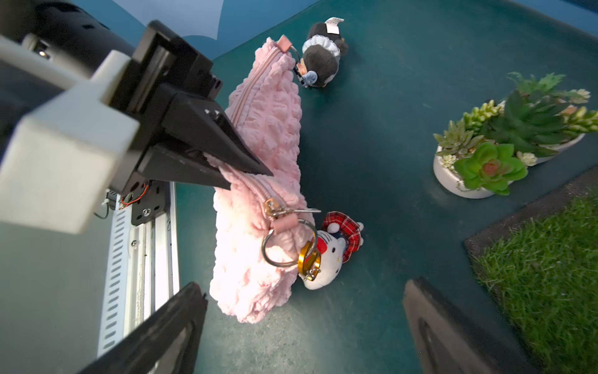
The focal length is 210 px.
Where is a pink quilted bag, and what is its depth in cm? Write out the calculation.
Position in the image: (265, 135)
Opposite edges: (253, 61), (259, 321)
Span in the image = √((259 - 253)² + (321 - 61)²) = 260 px
Actual span ≈ 25.9 cm
Depth = focal length · actual span / span in the image = 210 · 25.9 / 260 = 20.9 cm
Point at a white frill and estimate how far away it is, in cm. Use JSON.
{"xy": [321, 43], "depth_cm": 38.2}
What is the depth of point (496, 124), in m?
0.229
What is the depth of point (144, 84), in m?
0.120
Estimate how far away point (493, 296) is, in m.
0.217
